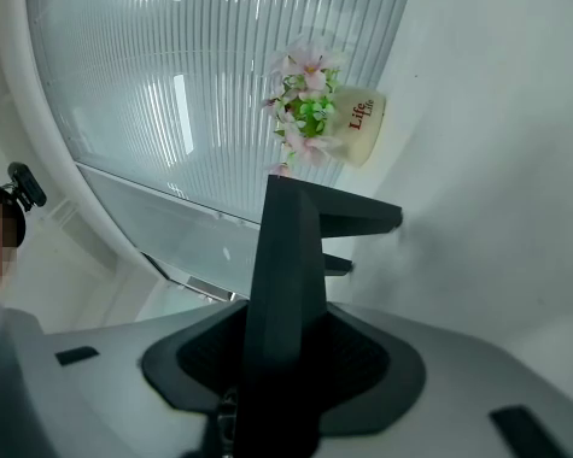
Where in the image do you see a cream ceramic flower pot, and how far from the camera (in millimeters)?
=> (361, 116), 215 millimeters
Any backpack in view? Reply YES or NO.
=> NO
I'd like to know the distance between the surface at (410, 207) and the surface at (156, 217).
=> About 1169 millimeters, straight-line.
